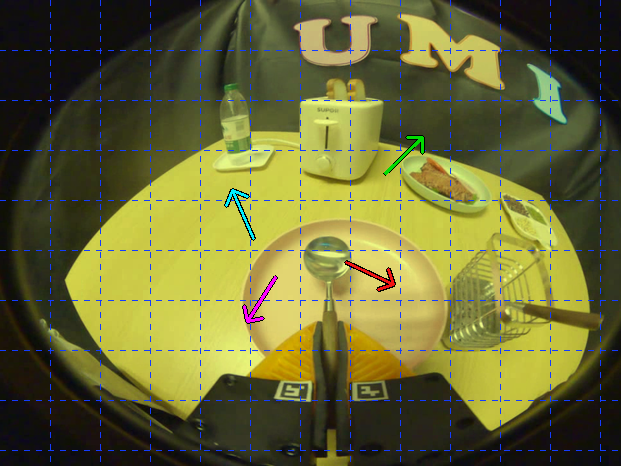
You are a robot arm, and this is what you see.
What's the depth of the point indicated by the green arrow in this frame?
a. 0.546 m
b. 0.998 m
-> a
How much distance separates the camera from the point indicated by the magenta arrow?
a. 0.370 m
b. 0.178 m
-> b
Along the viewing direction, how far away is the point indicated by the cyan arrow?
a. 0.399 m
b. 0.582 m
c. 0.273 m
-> a
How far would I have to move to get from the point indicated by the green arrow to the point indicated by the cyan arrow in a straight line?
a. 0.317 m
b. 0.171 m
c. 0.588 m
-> c
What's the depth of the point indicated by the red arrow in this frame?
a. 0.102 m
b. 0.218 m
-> b
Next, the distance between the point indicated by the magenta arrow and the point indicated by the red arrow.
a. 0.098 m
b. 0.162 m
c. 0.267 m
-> b
